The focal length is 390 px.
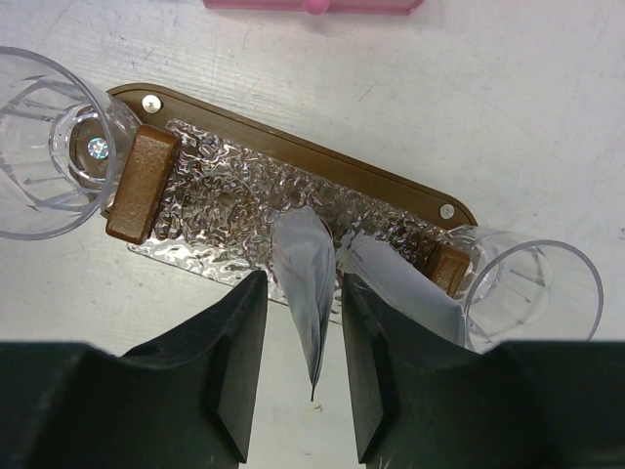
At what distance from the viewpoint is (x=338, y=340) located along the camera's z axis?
33.2 cm

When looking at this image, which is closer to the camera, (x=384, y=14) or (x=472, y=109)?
(x=384, y=14)

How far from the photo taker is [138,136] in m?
0.182

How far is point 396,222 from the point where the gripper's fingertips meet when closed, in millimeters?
89

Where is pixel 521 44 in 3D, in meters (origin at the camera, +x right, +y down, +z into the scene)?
(0.164, -0.146, 0.294)

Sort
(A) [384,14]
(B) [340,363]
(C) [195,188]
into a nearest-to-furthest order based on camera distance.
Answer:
1. (C) [195,188]
2. (A) [384,14]
3. (B) [340,363]

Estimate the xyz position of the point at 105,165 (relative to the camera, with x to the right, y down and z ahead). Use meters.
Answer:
(-0.134, -0.044, 0.249)

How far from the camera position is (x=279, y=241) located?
17.3cm

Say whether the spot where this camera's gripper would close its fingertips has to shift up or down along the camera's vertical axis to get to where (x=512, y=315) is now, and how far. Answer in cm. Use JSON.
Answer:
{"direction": "down", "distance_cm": 3.8}

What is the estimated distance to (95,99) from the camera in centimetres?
16.7

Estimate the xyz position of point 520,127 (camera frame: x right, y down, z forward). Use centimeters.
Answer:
(17.0, -8.5, 30.8)

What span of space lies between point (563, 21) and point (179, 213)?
32.0 centimetres

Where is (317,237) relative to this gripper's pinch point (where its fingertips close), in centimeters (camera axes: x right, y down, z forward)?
(0.6, -1.7, 0.2)

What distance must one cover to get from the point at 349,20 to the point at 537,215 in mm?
222

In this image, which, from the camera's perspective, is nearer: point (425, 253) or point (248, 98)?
point (425, 253)

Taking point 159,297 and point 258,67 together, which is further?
point 159,297

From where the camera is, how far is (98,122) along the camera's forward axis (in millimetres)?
245

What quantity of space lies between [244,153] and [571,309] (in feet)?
0.774

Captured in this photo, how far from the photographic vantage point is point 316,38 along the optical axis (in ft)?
0.913

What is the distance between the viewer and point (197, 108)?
258mm

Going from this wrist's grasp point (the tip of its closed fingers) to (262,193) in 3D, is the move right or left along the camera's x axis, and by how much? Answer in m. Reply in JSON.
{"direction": "left", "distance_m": 0.023}

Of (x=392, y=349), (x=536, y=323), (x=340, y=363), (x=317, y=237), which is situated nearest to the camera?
(x=392, y=349)

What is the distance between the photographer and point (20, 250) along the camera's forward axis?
28.9cm

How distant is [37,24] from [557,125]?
0.394m

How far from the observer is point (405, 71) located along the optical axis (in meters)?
0.290

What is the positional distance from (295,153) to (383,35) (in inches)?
4.39

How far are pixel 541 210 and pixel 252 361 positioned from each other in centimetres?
30.4
